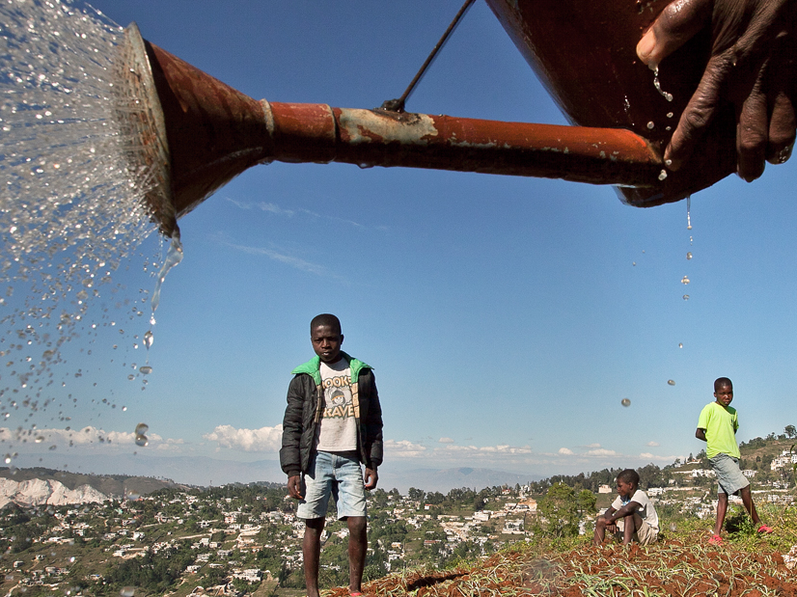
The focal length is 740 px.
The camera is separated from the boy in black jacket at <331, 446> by 334 cm.
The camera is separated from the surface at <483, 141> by 125 cm.
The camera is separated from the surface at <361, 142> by 122 cm.
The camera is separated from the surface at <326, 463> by 336 cm.
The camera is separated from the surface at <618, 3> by 126 cm.
